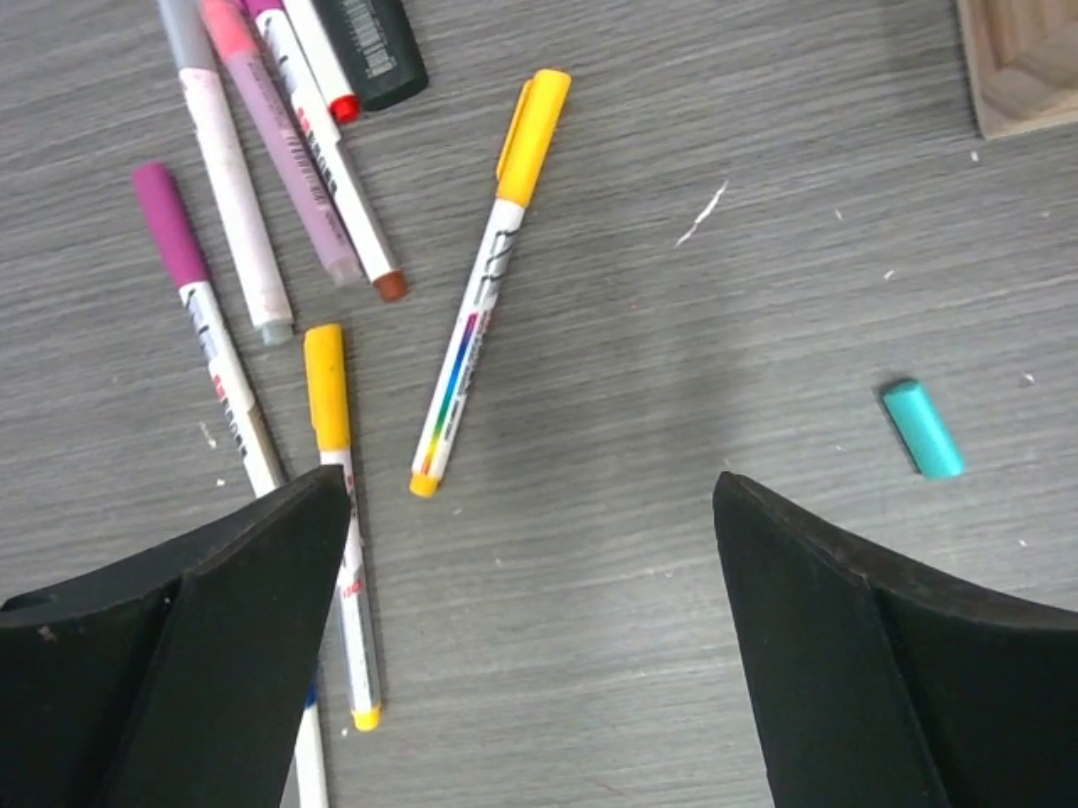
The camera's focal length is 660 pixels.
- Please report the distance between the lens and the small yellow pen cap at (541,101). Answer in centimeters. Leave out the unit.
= 20.1
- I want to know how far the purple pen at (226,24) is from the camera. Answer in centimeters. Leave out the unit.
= 21.0
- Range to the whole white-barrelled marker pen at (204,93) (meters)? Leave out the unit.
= 0.213
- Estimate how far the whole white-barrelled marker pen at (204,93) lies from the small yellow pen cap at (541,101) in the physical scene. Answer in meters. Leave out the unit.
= 0.111
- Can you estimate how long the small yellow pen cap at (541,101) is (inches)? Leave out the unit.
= 1.6
